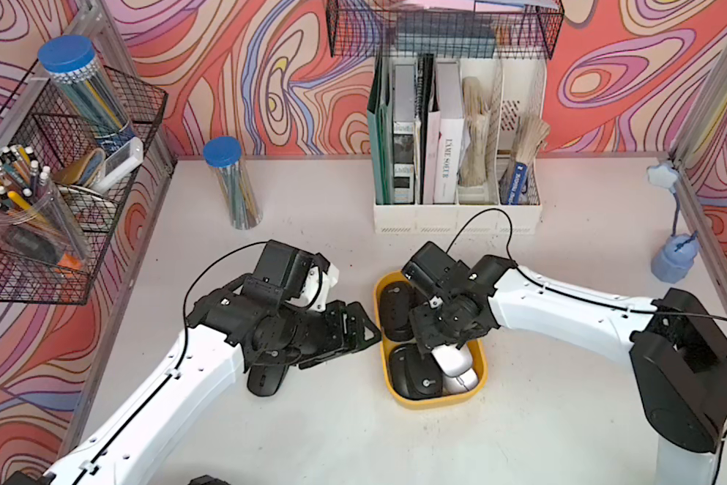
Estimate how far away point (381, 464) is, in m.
0.82
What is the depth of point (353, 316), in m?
0.71
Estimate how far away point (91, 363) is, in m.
0.97
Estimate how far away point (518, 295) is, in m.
0.61
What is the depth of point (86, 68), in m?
0.72
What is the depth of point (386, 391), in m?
0.84
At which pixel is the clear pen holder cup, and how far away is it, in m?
(9, 185), 0.612 m
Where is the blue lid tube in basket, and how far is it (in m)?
(71, 62), 0.706 m
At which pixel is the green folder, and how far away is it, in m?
(381, 114), 0.883 m
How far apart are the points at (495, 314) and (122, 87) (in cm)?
67.7
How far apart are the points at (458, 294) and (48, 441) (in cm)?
70.6
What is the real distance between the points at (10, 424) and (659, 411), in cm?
85.9
